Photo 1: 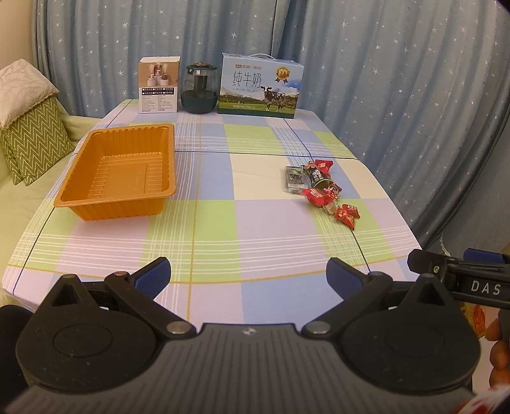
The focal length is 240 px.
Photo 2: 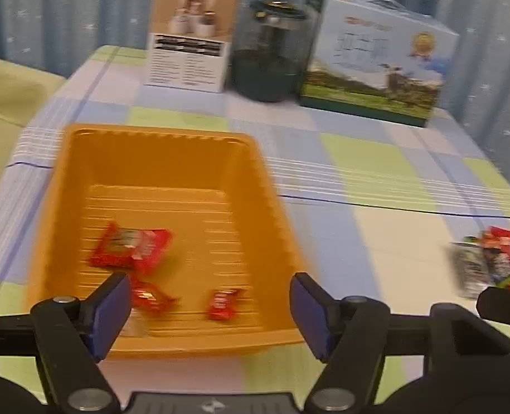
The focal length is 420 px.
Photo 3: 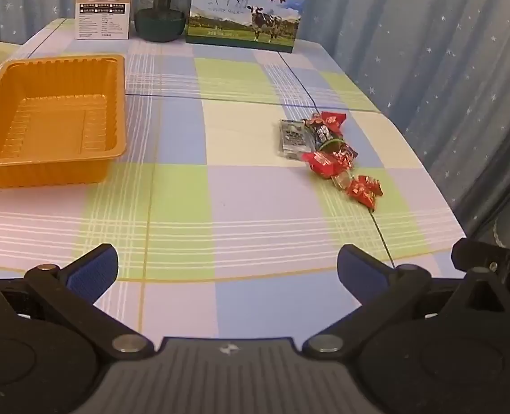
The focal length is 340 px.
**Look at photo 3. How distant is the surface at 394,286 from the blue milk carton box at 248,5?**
77.7 cm

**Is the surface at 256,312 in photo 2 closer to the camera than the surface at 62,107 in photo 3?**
yep

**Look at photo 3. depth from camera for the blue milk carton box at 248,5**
68.7 cm

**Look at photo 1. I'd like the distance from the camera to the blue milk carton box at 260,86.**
73.4 cm

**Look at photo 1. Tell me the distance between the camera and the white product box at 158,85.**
67.1 cm

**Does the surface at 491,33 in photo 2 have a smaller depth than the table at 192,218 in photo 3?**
nope

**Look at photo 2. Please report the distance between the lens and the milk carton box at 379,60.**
68.7 cm

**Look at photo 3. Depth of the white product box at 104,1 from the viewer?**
59.7 cm

